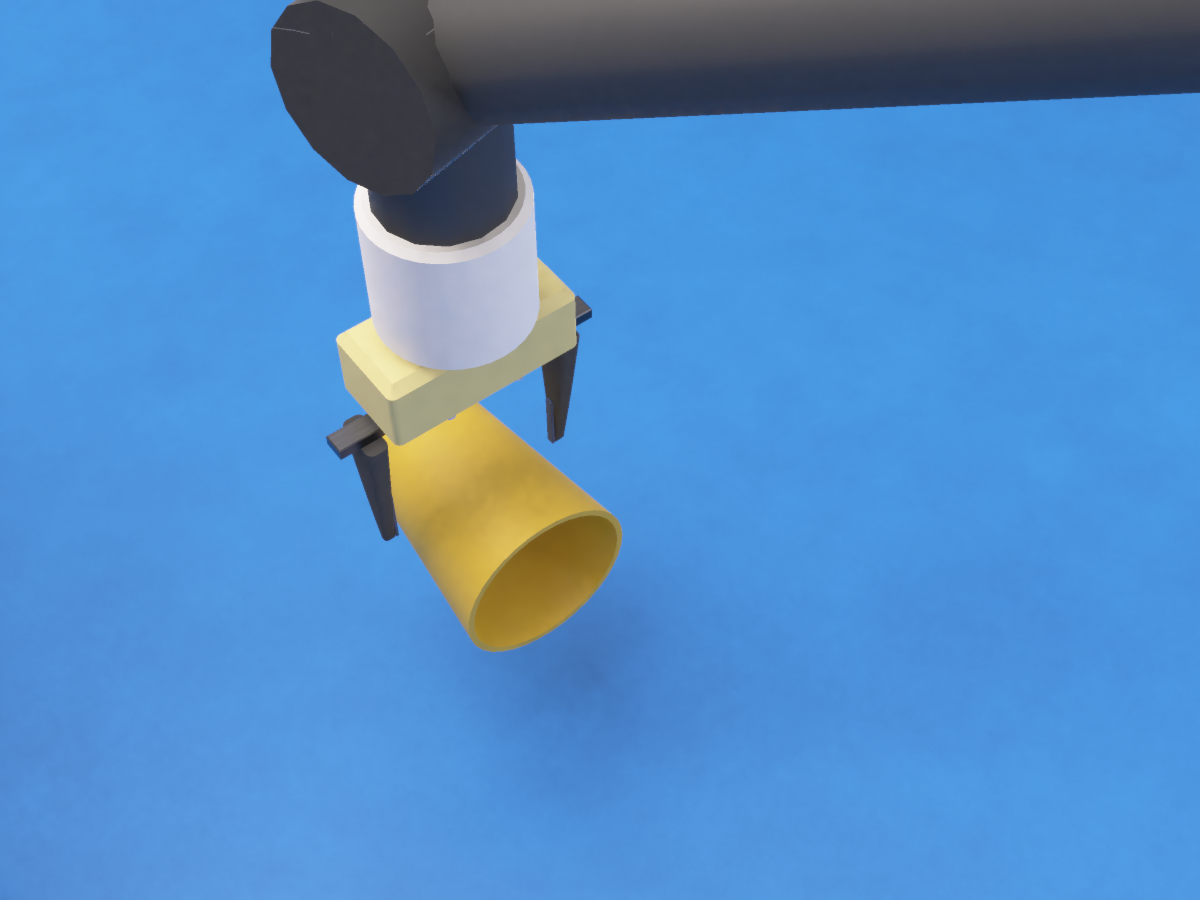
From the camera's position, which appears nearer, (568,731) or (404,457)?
(404,457)

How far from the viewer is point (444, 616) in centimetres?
95.7

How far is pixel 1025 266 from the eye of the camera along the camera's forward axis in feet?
3.721

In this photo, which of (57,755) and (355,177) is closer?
(355,177)

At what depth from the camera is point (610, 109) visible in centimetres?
56.3

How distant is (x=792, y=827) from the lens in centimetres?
85.8

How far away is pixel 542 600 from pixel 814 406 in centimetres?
27.1

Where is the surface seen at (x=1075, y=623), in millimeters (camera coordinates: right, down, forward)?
(243, 89, 936)

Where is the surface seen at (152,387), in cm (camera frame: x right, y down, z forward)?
(-26.7, -3.7, 109.1)

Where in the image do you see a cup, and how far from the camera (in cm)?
[488,516], 78.9 cm

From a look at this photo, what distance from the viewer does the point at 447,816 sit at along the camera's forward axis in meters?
0.870

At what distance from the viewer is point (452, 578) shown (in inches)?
31.35

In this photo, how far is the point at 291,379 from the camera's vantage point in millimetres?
1091

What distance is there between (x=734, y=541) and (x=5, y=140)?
0.627 metres

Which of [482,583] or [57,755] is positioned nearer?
[482,583]

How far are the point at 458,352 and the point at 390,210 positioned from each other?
0.069 m

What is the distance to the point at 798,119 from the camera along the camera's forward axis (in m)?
1.253

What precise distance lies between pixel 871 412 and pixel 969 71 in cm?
58.5
